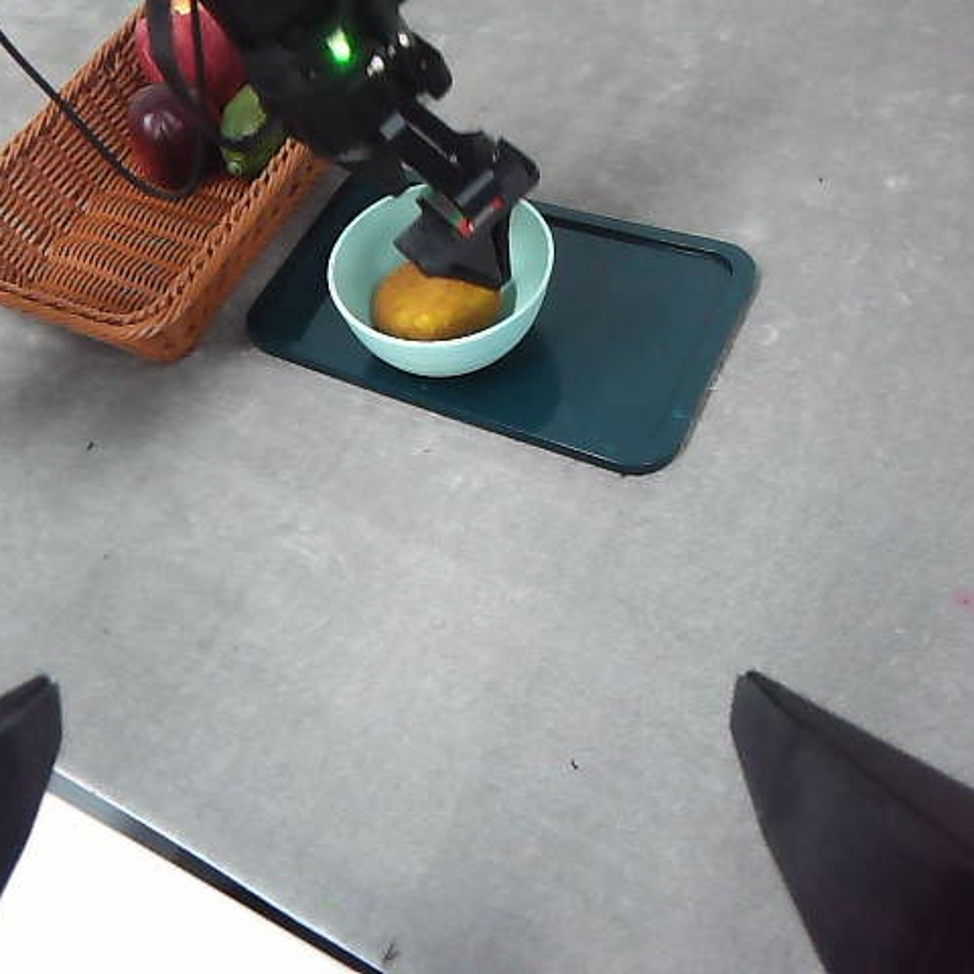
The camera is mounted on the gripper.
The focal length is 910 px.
After a 0.78 metres push forward along its pointing axis, is the end effector still shy of the fruit @ (416,305)?
A) No B) Yes

A)

After a 0.2 metres push forward along its pointing axis, is the end effector still shy of the teal bowl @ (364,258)?
A) No B) Yes

B)

The gripper must shift which way to line up with the fruit @ (416,305), left or right?
A) left B) right

B)

What's the vertical misalignment between the gripper heading and the teal bowl, seen in the wrist cam? [m]

up 0.006 metres

Is the teal bowl located at the right of the gripper, in this picture?
A) No B) Yes

A)

